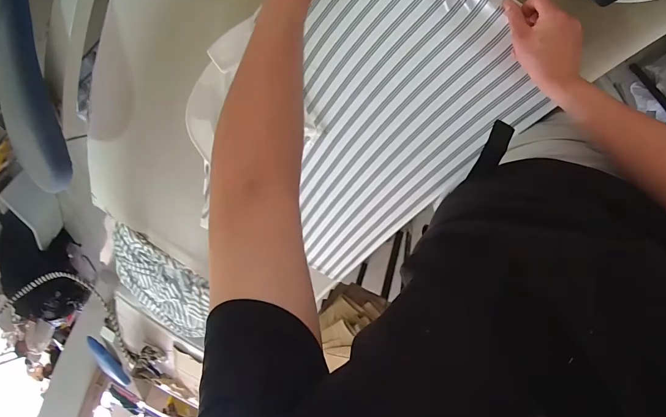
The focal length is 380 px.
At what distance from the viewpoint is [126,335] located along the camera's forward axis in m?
1.773

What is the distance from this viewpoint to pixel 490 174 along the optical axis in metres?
0.374

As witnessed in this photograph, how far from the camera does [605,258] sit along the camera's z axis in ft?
1.060

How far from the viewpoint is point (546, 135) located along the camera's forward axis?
453 mm

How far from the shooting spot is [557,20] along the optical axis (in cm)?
34.2

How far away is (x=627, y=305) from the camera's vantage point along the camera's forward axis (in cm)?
31.8
